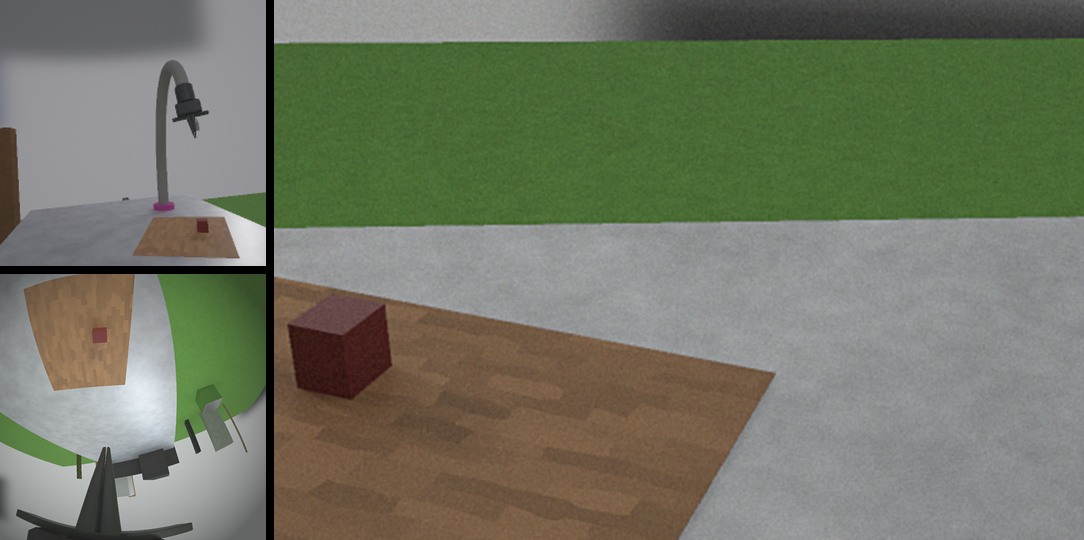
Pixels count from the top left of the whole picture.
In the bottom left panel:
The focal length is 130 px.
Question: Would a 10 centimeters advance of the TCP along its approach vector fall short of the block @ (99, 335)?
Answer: yes

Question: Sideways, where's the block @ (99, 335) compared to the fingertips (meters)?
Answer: 0.036 meters left

